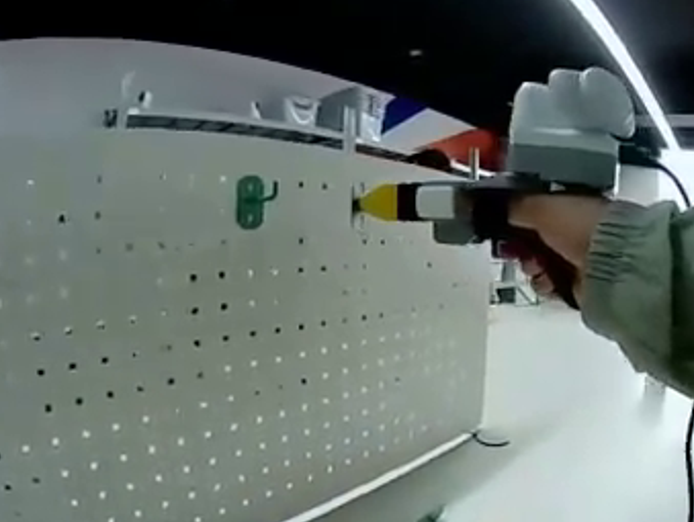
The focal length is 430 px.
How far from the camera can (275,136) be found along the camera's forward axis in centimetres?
281.4

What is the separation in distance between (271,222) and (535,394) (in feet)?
2.133

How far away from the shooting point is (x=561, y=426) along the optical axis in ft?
1.936

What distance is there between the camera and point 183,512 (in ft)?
0.997

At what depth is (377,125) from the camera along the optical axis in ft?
10.435

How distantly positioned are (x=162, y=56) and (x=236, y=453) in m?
3.004

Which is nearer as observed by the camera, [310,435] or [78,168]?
[78,168]

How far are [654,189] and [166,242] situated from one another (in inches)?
240.26

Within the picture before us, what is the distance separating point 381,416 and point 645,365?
0.323m

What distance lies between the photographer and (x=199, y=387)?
1.062ft

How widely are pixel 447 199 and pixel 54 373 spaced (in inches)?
11.33

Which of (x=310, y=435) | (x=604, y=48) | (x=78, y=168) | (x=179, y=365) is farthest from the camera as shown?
(x=604, y=48)

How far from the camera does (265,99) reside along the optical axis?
3.119 metres

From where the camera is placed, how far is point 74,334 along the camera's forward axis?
26.1 centimetres

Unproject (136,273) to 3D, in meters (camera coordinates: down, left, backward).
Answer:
(0.002, 0.155, -0.293)

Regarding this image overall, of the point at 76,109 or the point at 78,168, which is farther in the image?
the point at 76,109

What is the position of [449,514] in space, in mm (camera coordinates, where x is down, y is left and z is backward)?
(261, -103, -385)

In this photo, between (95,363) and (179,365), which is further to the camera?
(179,365)

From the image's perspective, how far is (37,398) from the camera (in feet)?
0.782

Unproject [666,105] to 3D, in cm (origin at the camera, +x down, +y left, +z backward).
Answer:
(-200.5, -343.7, -372.0)

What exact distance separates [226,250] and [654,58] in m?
4.249

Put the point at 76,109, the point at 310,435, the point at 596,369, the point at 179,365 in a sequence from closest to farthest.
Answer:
the point at 179,365 → the point at 310,435 → the point at 596,369 → the point at 76,109

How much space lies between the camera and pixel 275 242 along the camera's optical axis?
0.370m
